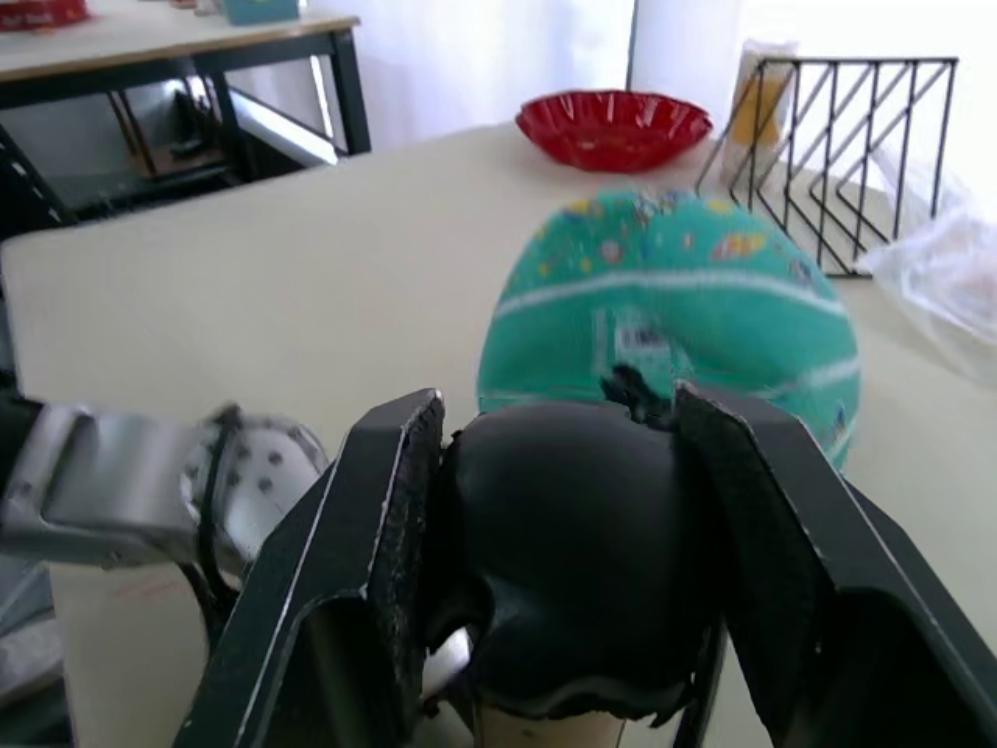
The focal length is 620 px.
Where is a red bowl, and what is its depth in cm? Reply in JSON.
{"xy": [594, 131], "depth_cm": 84.1}
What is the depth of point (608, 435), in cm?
7.8
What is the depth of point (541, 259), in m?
0.291
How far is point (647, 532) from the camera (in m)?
0.069
